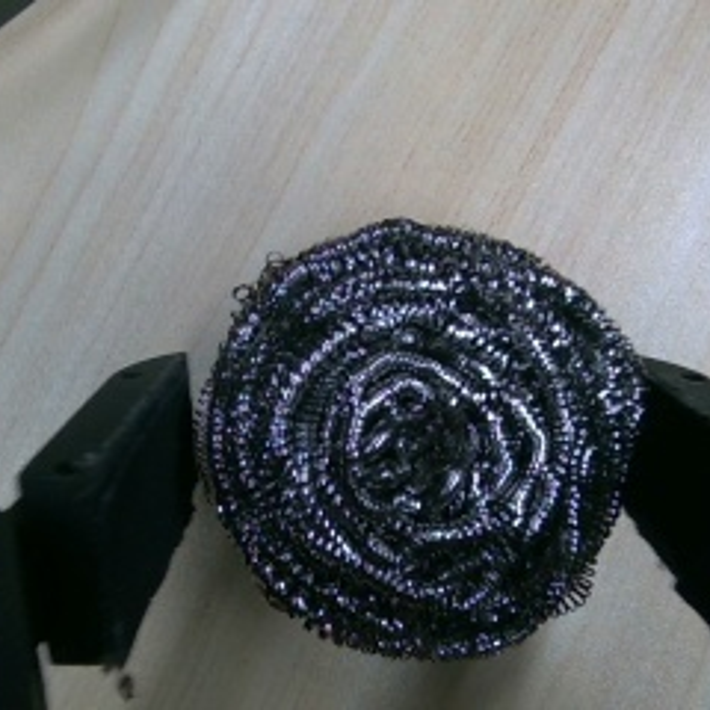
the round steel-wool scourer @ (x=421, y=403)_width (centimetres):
5
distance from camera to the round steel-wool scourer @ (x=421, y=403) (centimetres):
8
